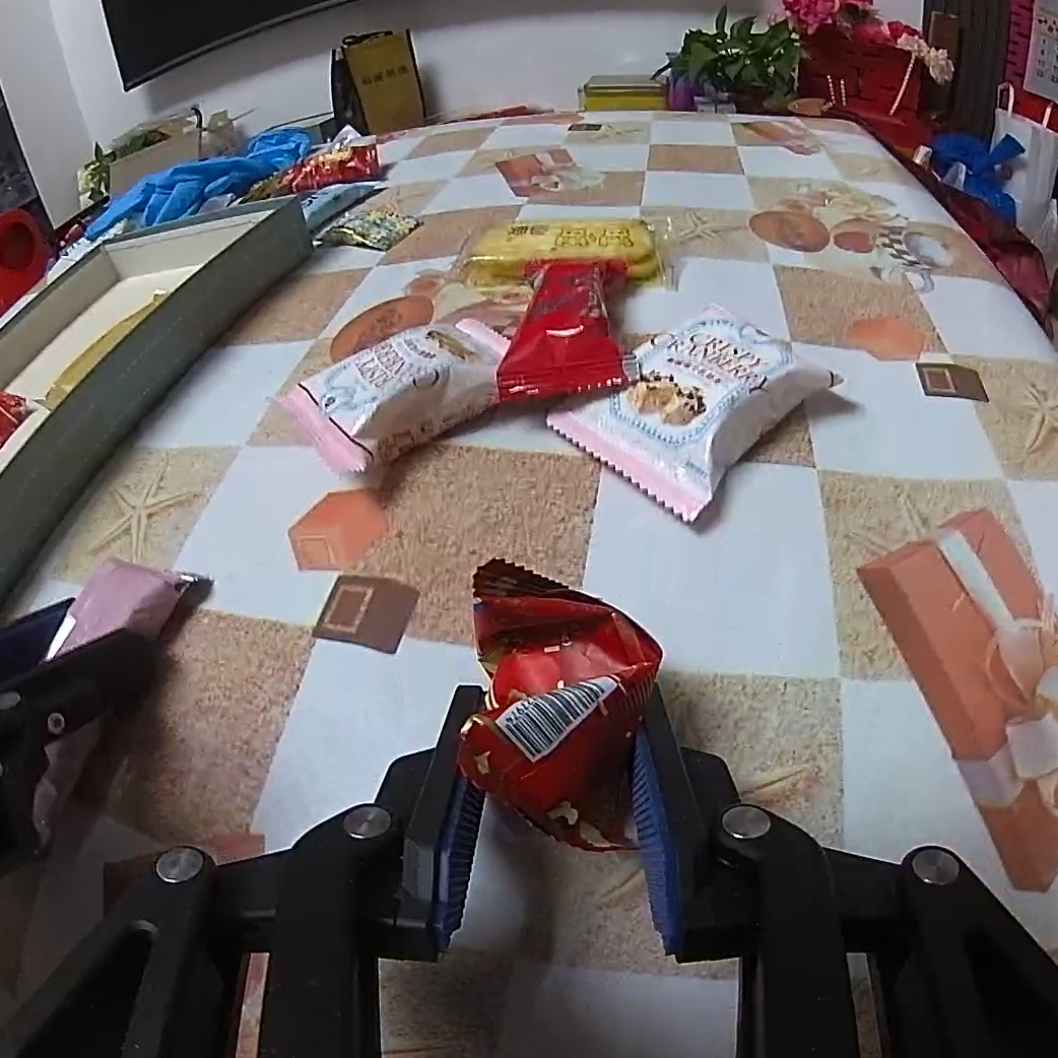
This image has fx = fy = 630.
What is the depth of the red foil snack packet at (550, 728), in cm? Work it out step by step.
Actual span ≈ 4.1 cm
Edge pixels: (537, 825), (571, 590)
Span in the image = √((571 - 537)² + (825 - 590)²) = 237 px
Distance from the camera = focal length · actual span / span in the image = 630 · 4.1 / 237 = 10.9 cm
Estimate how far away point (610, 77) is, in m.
1.093
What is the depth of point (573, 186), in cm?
32.0
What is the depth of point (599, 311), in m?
0.186
